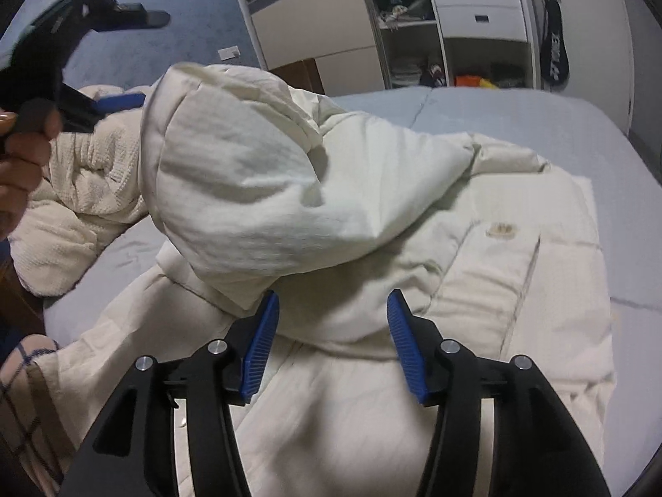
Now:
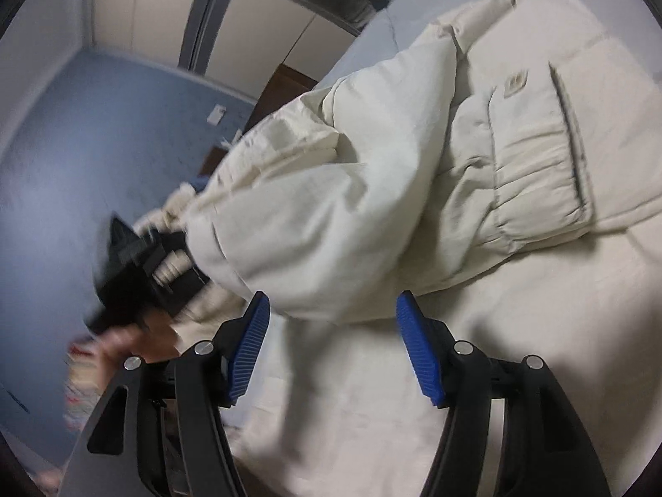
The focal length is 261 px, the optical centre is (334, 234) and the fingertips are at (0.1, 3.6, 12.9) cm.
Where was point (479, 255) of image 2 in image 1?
[380, 341]
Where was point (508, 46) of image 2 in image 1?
[513, 197]
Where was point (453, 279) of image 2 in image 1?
[339, 346]
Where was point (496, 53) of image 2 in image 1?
[498, 195]
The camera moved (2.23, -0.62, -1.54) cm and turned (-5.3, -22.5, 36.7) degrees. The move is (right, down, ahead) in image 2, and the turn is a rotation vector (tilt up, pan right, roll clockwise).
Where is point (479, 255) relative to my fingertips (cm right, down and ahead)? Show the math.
In image 1: (380, 341)
Lens distortion: too large to triangulate
Depth ~ 15.2 cm
Right of the camera ~ 9.5 cm
Down from the camera ~ 1.4 cm
From the fingertips = (right, down, depth) - fingertips = (9.5, 1.4, 15.2) - (0.1, 3.6, 12.9) = (9.4, -2.2, 2.3) cm
Between the fingers? no
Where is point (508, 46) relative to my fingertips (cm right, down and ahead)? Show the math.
In image 1: (513, 197)
Lens distortion: too large to triangulate
Depth ~ 14.8 cm
Right of the camera ~ 15.7 cm
Down from the camera ~ -16.9 cm
From the fingertips = (right, down, depth) - fingertips = (15.7, -16.9, 14.8) - (0.1, 3.6, 12.9) = (15.6, -20.5, 1.9) cm
Between the fingers? no
